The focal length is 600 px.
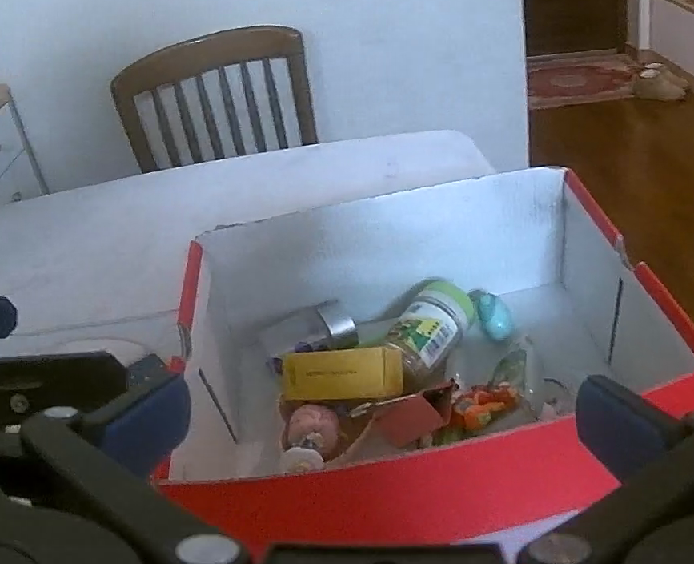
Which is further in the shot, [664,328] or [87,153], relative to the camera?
[87,153]

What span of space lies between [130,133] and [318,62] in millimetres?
476

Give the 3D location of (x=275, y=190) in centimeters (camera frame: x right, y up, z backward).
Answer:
(-8.4, 10.7, -69.1)

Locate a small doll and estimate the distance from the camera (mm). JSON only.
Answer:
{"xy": [310, 425], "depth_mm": 363}

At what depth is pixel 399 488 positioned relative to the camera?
10.55 inches

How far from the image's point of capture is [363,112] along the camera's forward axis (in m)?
1.435

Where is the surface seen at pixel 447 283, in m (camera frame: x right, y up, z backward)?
(0.073, -0.001, -0.436)

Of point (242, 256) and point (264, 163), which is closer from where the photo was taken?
point (242, 256)

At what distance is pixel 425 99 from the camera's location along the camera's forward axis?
56.15 inches

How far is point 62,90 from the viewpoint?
1.330 m

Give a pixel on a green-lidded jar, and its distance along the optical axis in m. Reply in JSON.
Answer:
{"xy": [430, 323], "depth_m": 0.409}

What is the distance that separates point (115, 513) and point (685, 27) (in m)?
3.046

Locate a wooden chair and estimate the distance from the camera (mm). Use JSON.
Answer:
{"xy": [218, 93], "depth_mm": 1368}

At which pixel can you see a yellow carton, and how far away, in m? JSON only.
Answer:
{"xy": [343, 373], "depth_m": 0.368}

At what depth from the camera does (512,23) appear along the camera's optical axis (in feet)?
4.309

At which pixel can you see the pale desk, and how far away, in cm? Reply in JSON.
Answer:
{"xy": [78, 246], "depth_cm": 67.4}

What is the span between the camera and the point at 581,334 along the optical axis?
1.409ft

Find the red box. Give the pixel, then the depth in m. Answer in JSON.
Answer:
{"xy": [439, 487], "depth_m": 0.273}

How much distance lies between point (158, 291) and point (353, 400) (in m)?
0.287

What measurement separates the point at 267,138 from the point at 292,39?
274 mm

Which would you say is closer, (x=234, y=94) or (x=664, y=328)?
(x=664, y=328)

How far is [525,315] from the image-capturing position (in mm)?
459

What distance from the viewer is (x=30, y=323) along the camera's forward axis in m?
0.569
